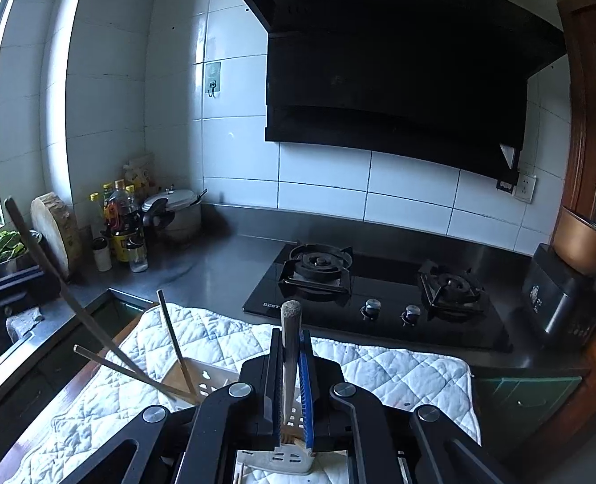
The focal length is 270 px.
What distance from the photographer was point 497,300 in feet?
2.396

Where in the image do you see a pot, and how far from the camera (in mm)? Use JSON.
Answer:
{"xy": [172, 215], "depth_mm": 887}

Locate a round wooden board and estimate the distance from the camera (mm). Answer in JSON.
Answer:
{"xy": [56, 229], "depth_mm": 577}

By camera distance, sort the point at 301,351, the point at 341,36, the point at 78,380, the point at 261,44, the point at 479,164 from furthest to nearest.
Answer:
the point at 261,44, the point at 479,164, the point at 341,36, the point at 78,380, the point at 301,351

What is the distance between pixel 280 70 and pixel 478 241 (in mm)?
924

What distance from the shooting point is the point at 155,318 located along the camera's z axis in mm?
554

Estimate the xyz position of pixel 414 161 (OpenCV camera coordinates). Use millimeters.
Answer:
(398, -284, 857)

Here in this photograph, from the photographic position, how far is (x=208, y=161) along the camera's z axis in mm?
1035

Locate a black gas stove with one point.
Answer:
(376, 295)

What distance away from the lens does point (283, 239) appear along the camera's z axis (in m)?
1.054

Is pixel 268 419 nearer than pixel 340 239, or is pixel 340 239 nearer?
pixel 268 419

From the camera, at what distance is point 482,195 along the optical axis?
0.826 metres

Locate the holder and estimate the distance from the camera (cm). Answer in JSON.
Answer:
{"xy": [287, 455], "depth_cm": 25.1}

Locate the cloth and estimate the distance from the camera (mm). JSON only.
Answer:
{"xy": [376, 366], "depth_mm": 469}

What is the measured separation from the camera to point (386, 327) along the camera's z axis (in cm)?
62.1

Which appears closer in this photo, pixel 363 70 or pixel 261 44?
pixel 363 70

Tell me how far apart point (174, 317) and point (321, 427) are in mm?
588

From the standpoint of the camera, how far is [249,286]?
754 millimetres

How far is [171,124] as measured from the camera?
1.005 m

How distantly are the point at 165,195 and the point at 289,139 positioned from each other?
0.489 metres

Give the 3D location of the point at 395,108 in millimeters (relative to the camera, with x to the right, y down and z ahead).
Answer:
(299, -412, 732)

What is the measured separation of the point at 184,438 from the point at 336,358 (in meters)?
0.472
